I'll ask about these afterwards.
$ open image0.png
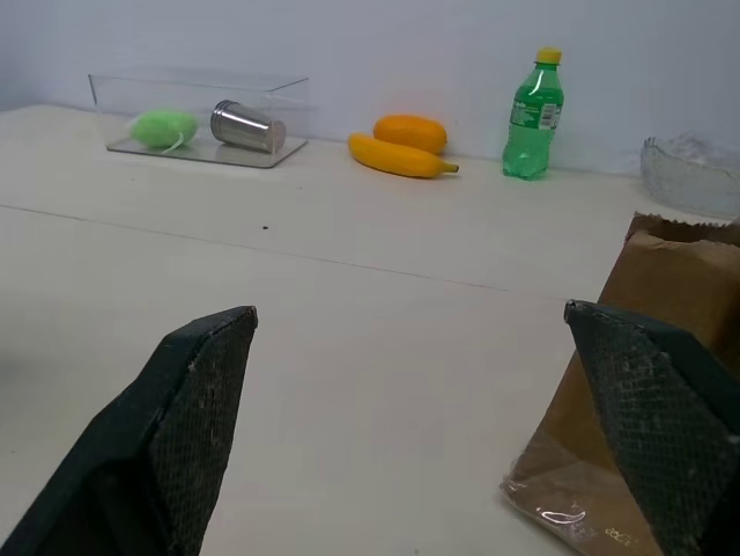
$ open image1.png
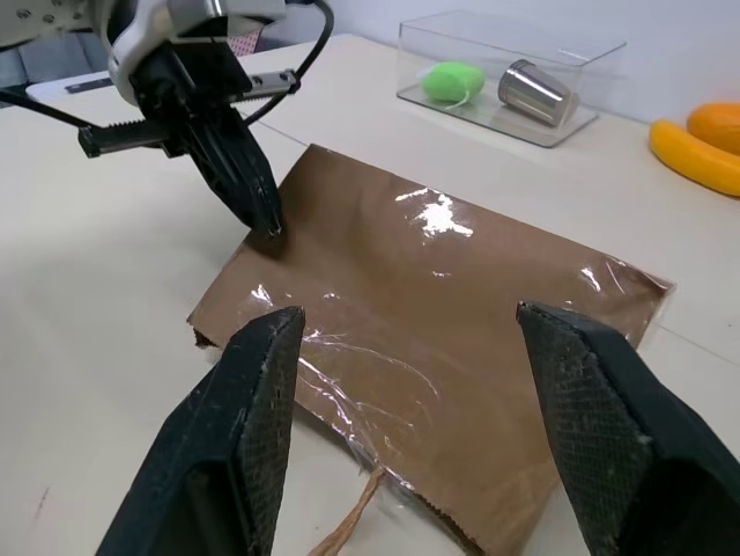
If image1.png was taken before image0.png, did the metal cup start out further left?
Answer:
No
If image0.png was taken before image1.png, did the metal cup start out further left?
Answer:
Yes
